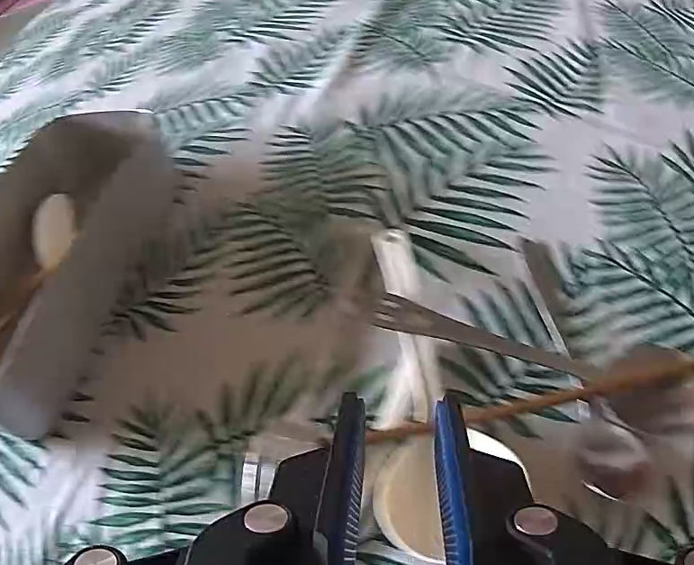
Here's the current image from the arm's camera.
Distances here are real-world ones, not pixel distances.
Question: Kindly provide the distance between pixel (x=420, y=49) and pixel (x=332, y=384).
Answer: about 10.8 inches

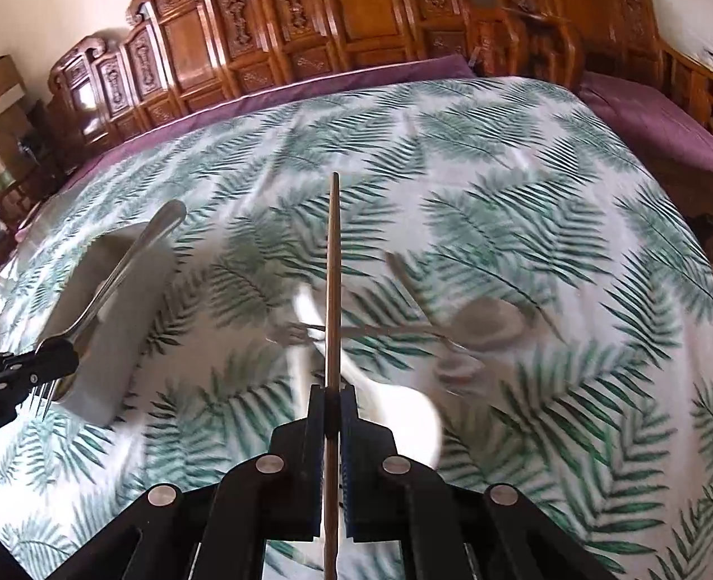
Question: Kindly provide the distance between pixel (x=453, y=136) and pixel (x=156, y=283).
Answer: about 14.9 inches

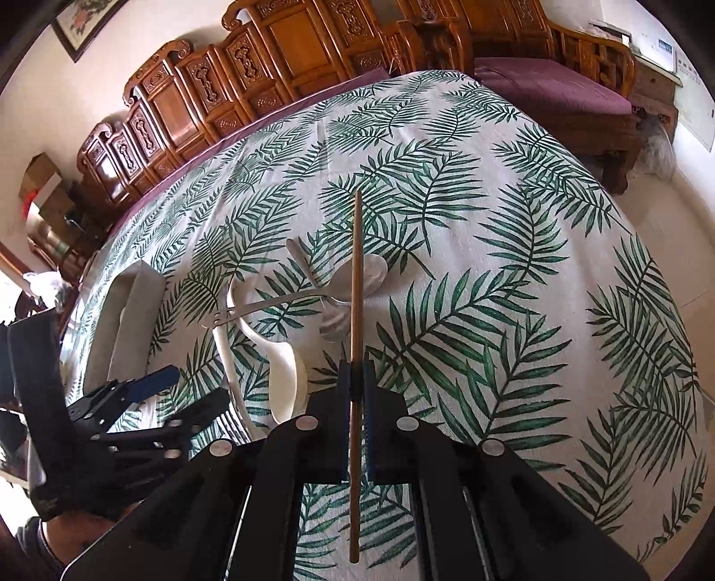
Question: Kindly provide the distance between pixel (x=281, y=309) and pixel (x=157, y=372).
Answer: about 5.1 inches

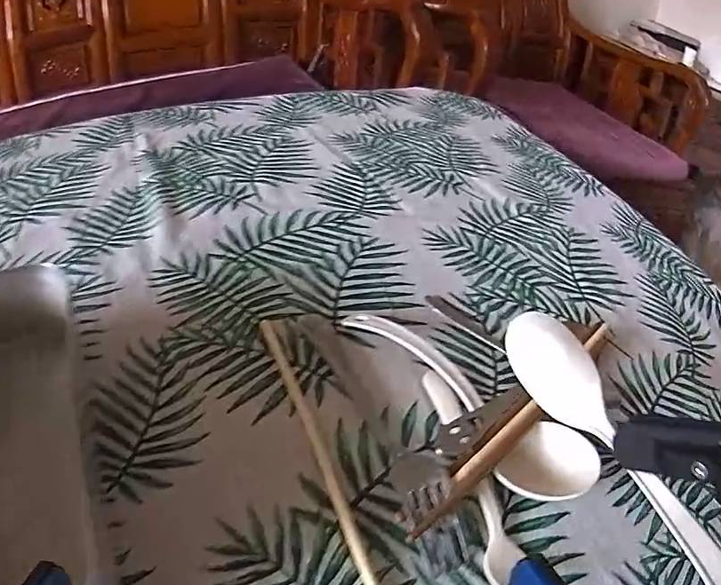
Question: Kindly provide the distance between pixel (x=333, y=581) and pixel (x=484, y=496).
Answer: about 3.2 inches

